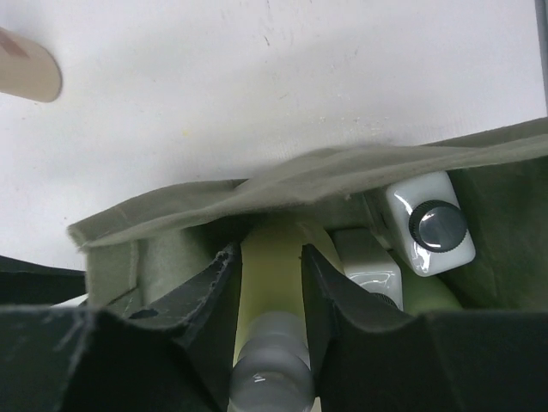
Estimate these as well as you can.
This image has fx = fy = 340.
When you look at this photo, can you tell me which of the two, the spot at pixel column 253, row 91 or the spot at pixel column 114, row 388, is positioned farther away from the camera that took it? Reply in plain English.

The spot at pixel column 253, row 91.

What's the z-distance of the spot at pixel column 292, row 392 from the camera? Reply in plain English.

Depth: 9.8 cm.

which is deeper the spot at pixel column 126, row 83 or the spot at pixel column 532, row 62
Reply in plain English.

The spot at pixel column 126, row 83.

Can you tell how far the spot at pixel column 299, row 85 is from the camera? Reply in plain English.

Somewhere near 39.7 cm.

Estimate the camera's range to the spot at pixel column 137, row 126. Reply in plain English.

The spot at pixel column 137, row 126 sits about 43.0 cm away.

